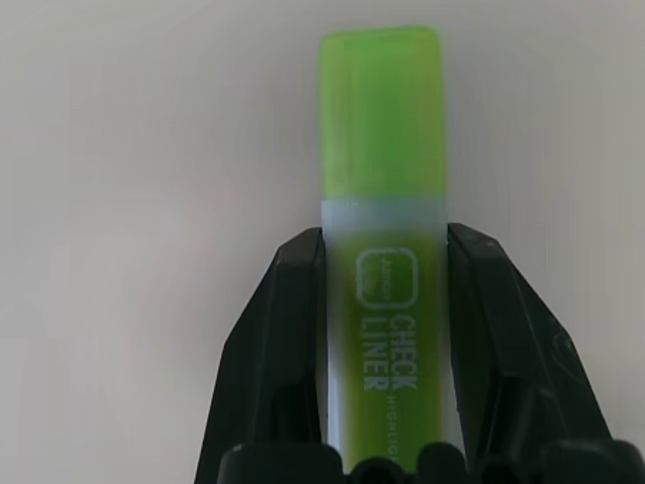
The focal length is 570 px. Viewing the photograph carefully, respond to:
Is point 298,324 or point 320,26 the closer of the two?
point 298,324

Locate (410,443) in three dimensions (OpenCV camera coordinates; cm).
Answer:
(1.7, 3.9, 11.0)

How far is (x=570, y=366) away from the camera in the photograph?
8.0cm

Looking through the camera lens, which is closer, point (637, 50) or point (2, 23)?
point (637, 50)

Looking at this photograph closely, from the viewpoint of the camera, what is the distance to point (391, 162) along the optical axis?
112 mm

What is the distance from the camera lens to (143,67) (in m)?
0.16

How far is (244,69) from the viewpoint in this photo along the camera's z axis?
0.15 meters

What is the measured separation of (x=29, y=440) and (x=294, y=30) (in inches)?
5.32

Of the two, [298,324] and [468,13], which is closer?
[298,324]

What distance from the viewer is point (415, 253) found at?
0.365 ft

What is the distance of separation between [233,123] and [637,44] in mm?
106

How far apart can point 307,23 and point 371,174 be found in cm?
6.1

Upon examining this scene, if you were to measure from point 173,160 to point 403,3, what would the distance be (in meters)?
0.07

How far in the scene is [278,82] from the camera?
15.2 cm

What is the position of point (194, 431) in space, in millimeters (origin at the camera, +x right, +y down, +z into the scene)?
(-34, 51, 154)

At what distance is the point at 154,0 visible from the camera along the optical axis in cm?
15.9

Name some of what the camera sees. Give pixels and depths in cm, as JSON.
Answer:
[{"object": "lime-green highlighter", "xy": [384, 166], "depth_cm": 11.2}]

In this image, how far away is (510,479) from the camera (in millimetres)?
63
